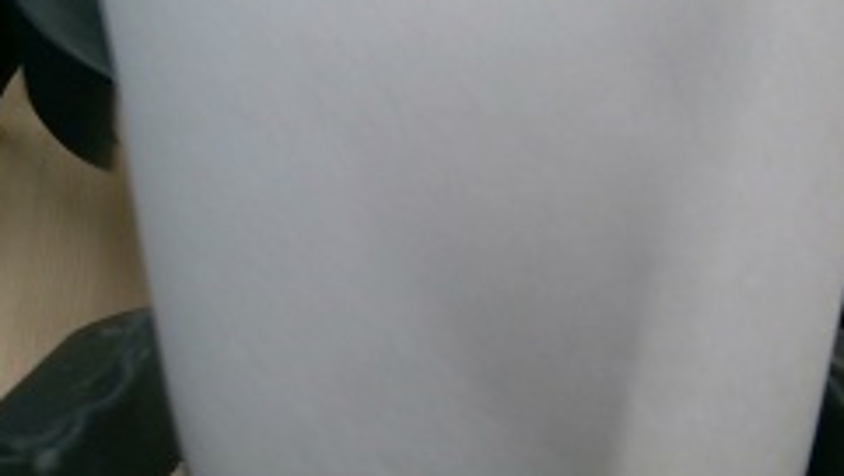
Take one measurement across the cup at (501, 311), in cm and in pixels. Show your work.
True span ≈ 5.9 cm
Edges: (155, 311), (838, 311)
Span in pixels = 838 - 155 = 683 px
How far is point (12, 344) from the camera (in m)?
0.266
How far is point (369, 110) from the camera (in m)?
0.050
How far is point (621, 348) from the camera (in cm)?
5.5
